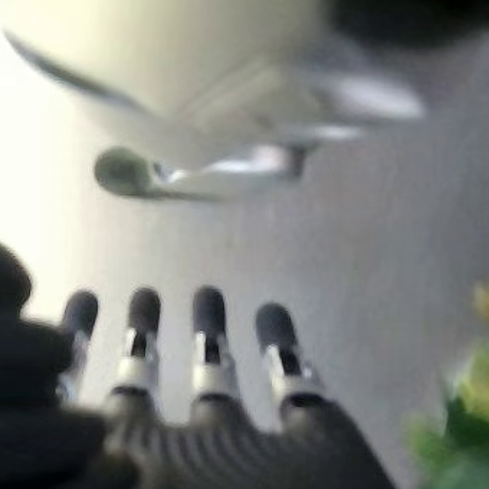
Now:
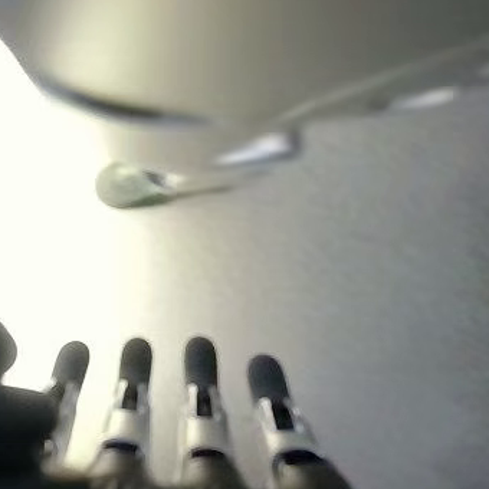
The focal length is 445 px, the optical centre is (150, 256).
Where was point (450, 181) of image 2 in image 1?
[325, 275]
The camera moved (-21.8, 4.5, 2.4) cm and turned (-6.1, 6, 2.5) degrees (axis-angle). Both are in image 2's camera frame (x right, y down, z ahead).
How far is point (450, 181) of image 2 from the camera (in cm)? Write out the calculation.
Match in image 1: (325, 275)
Lens distortion: too large to triangulate
Depth: about 59.2 cm
